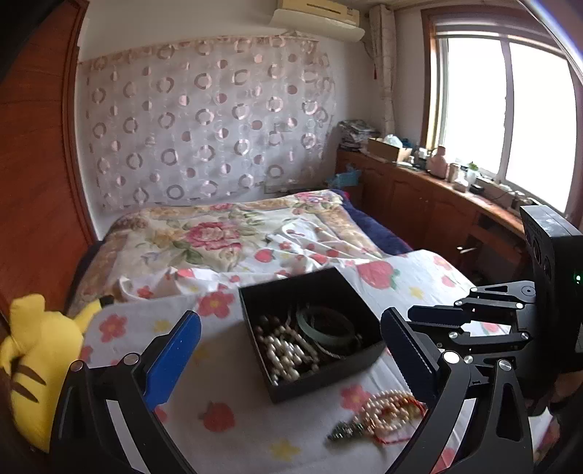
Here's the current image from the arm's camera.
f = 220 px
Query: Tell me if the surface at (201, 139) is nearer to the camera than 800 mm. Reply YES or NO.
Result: NO
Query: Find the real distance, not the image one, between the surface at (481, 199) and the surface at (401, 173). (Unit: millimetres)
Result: 622 mm
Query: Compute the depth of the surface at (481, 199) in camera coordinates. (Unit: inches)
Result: 39.9 in
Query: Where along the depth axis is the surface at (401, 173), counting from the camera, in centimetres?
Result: 143.0 cm
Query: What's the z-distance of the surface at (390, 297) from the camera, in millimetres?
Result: 319 mm
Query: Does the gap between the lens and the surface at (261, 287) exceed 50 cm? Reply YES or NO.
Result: NO
